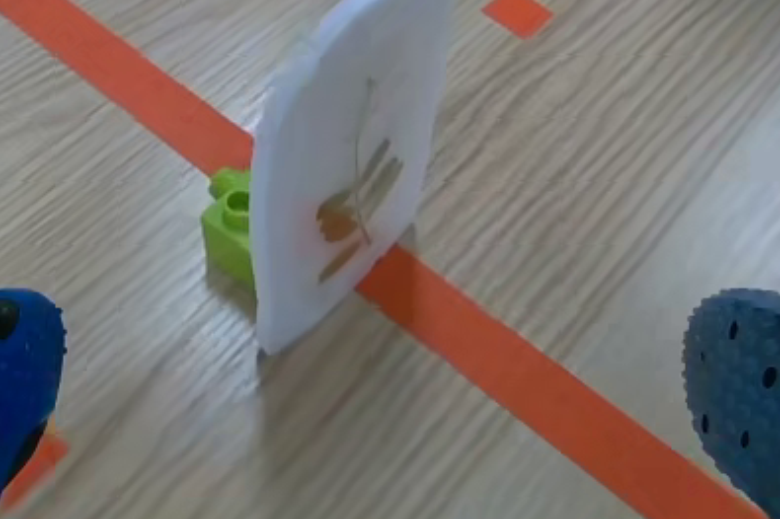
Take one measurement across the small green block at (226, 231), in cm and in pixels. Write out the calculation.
Physical span: about 2.8 cm
Edges: (224, 170), (229, 277)
Span in pixels = sqrt((229 - 224)^2 + (277 - 170)^2) = 107 px
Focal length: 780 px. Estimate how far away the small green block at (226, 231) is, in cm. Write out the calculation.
Depth = focal length * physical span / span in pixels = 780 * 2.8 / 107 = 20.4 cm
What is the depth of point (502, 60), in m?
0.25
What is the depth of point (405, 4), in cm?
14.1
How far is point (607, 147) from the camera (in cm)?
23.2
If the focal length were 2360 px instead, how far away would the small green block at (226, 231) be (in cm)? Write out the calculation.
Depth = focal length * physical span / span in pixels = 2360 * 2.8 / 107 = 61.8 cm
